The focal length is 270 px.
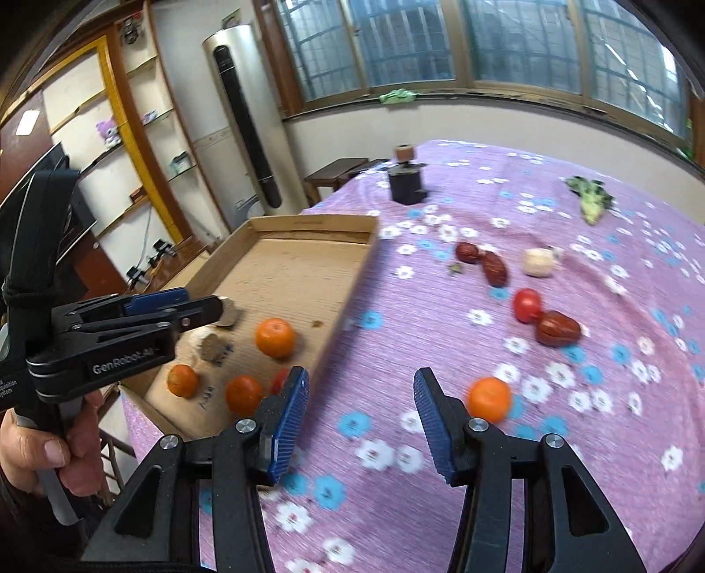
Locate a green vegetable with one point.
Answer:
(591, 201)

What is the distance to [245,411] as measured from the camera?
18.6 centimetres

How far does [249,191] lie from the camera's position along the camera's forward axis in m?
1.966

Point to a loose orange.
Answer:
(489, 399)

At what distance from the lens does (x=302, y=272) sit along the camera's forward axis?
1.045 feet

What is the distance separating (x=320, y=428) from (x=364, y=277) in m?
0.154

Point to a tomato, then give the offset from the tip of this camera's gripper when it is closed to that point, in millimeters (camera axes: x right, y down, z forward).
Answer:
(527, 304), offset (142, -36, 72)

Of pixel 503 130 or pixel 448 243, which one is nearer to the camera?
pixel 448 243

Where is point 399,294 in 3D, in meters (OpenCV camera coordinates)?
(0.041, -0.010, 0.272)

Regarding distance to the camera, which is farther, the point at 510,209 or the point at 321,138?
the point at 321,138

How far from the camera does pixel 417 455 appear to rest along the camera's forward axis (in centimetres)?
16.0

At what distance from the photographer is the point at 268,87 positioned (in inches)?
53.86

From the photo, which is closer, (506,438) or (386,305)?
(506,438)

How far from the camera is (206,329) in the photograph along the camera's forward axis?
0.770 feet

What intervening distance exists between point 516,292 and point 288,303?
8.98 inches

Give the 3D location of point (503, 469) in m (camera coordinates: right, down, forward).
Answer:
(0.038, 0.044, 0.055)

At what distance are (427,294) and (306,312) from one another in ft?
0.403

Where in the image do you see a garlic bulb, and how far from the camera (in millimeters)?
(538, 262), 232 millimeters

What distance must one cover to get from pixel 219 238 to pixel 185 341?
2.007 meters

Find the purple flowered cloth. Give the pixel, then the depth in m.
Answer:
(441, 335), 0.226 m

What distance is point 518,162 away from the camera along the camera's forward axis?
18.59 inches

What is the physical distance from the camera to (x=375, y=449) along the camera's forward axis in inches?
6.70
